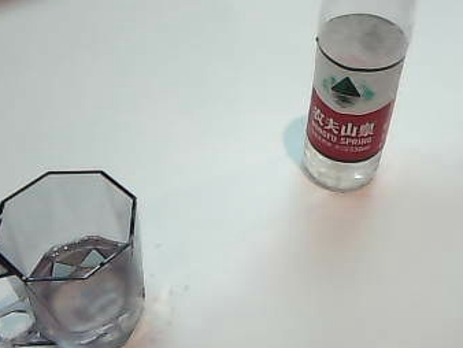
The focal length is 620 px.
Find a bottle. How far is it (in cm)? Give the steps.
Position in the image: (365, 23)
Opposite edges: (319, 33), (407, 46)
Apparent size = √((407 − 319)² + (46 − 33)²) = 89 px
Real size ≈ 5.9 cm
Depth = focal length × real size / apparent size = 620 × 5.9 / 89 = 41.1 cm
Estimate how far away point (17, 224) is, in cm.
36.5
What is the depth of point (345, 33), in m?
0.405
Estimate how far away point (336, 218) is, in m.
0.487
